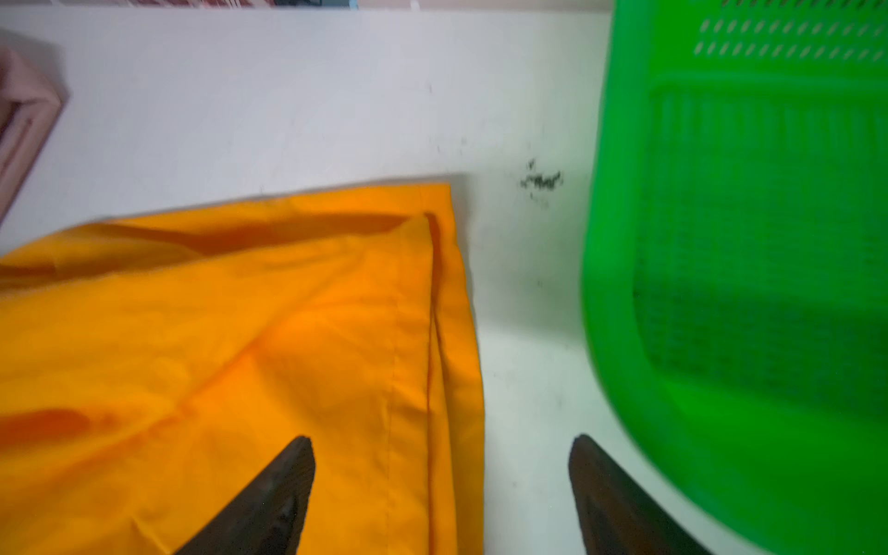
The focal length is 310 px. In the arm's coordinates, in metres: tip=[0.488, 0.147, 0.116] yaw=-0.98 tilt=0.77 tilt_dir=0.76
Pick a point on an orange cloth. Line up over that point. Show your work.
Orange cloth: pixel (205, 334)
Where the gripper would land: (464, 411)
Error right in the picture ≈ -0.155 m
Error up in the picture ≈ 0.043 m
Picture right, in the arm's axes = (cos(yaw), sin(yaw)) = (cos(-0.98), sin(-0.98)) = (0.557, -0.830)
Picture up, in the arm's axes = (-sin(yaw), cos(yaw)) = (0.830, 0.557)
Move = error right × picture right + error up × picture up = -0.155 × (0.557, -0.830) + 0.043 × (0.830, 0.557) = (-0.051, 0.153) m
New position = tip + move = (0.488, 0.147) + (-0.051, 0.153) = (0.437, 0.300) m
Length of the move = √((-0.051)² + 0.153²) = 0.161 m
Lined up already (within 0.02 m)? 0.161 ≥ 0.02, so no
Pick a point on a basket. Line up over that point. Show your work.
Basket: pixel (735, 264)
Where the gripper would land: (464, 411)
Error right in the picture ≈ 0.159 m
Error up in the picture ≈ 0.076 m
Picture right, in the arm's axes = (cos(yaw), sin(yaw)) = (cos(-0.98), sin(-0.98)) = (0.557, -0.830)
Picture up, in the arm's axes = (-sin(yaw), cos(yaw)) = (0.830, 0.557)
Move = error right × picture right + error up × picture up = 0.159 × (0.557, -0.830) + 0.076 × (0.830, 0.557) = (0.152, -0.090) m
New position = tip + move = (0.488, 0.147) + (0.152, -0.090) = (0.640, 0.057) m
Length of the move = √(0.152² + (-0.090)²) = 0.177 m
Lined up already (within 0.02 m)? 0.177 ≥ 0.02, so no
